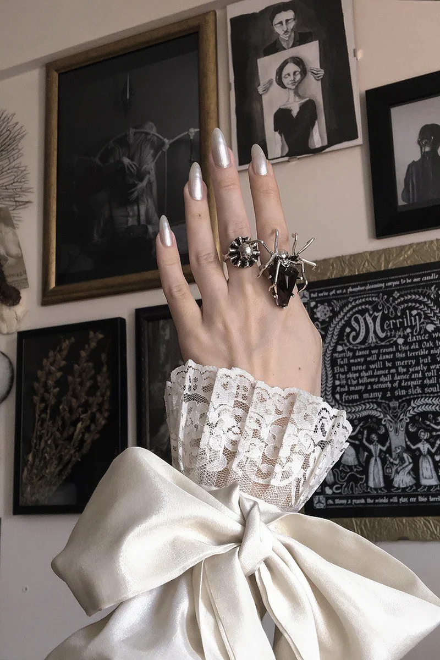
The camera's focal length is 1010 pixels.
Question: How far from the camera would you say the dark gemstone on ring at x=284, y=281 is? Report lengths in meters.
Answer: 0.952 m

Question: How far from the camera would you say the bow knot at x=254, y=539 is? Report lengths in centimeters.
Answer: 83.3 cm

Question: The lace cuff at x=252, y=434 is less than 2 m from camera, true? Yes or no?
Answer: Yes

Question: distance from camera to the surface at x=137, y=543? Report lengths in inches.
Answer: 32.0 in

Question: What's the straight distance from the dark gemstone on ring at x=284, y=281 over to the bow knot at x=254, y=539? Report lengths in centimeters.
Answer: 25.0 cm

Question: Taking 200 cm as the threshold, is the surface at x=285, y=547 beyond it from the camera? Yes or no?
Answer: No

